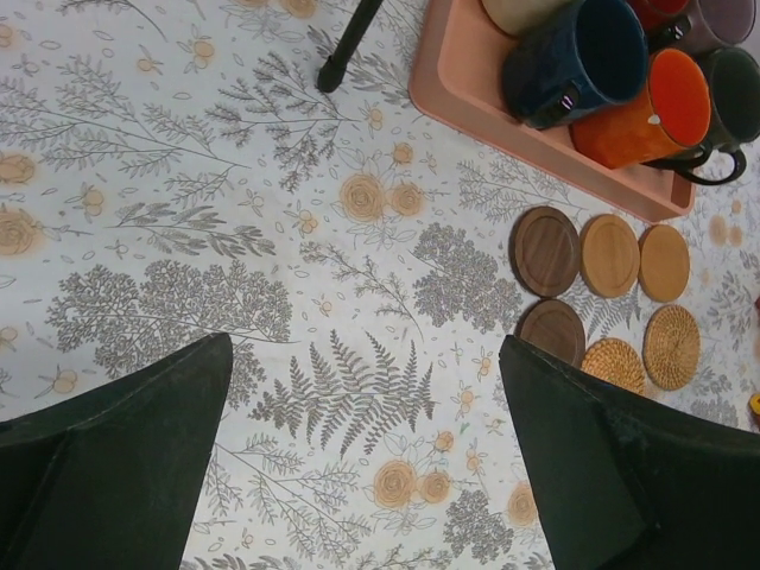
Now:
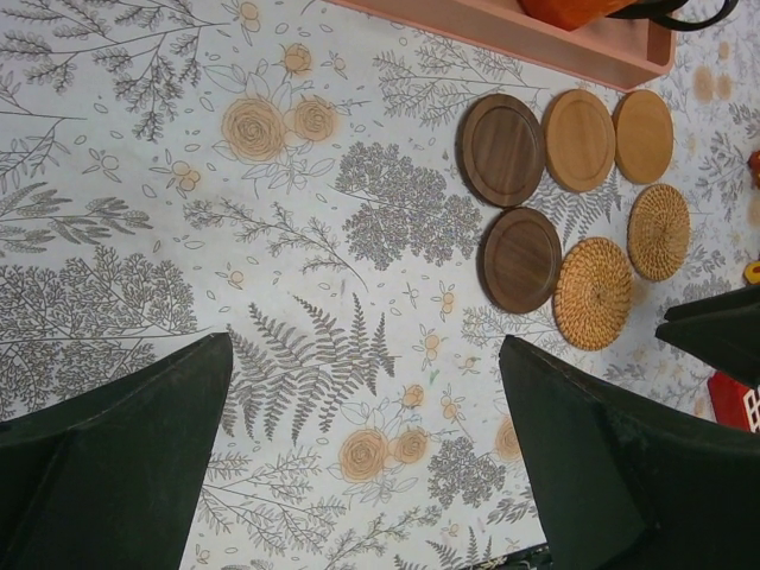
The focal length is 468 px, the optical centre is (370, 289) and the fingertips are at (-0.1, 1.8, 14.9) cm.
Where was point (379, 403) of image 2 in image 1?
[415, 440]
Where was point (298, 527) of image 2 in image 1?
[328, 537]
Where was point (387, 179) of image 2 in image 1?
[453, 255]
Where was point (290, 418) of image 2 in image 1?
[342, 434]
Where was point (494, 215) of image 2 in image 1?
[533, 301]
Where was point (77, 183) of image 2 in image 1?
[233, 211]
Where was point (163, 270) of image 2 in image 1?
[275, 288]
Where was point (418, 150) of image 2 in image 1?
[480, 237]
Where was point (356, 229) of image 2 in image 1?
[423, 289]
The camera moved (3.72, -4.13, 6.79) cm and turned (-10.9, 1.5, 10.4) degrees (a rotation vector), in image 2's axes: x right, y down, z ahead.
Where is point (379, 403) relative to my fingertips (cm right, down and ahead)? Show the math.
Same point in image 1: (415, 440)
Lens distortion: small
Without the rotation = (415, 440) rotated by (10.9, -1.5, -10.4) degrees = (419, 338)
Disparity in y = 338 - 403 = -65 px
Pixels from centre = 338 - 289 = 49 px
Depth = (focal length · move down - pixels from centre · move ahead) / disparity = (468 · (-4.13) - 49 · 6.79) / (-65) = (-1932.84 - 332.71) / (-65) = -2265.55 / (-65) = 34.9 cm
Right of the camera = (x - centre x) · depth / focal length = (379 - 370) · 34.9 / 468 = 0.7 cm
Down from the camera = (y - centre y) · depth / focal length = (403 - 289) · 34.9 / 468 = 8.5 cm
From the fingertips = (right, down, depth) - fingertips = (0.7, 8.5, 34.9) - (-0.1, 1.8, 14.9) = (0.8, 6.7, 20.0) cm
Would the fingertips close on that exact spot? no
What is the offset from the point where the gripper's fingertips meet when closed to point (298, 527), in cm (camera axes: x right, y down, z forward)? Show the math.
Same point in image 1: (328, 537)
Lens distortion: small
Without the rotation = (328, 537) rotated by (10.9, -1.5, -10.4) degrees = (354, 437)
Disparity in y = 437 - 527 = -90 px
Pixels from centre = 437 - 289 = 148 px
Depth = (focal length · move down - pixels from centre · move ahead) / disparity = (468 · (-4.13) - 148 · 6.79) / (-90) = (-1932.84 - 1004.92) / (-90) = -2937.76 / (-90) = 32.6 cm
Right of the camera ≈ -5.1 cm
Down from the camera ≈ 16.8 cm
From the fingertips = (right, down, depth) - fingertips = (-5.1, 16.8, 32.6) - (-0.1, 1.8, 14.9) = (-5.0, 15.0, 17.7) cm
Would the fingertips close on that exact spot? no
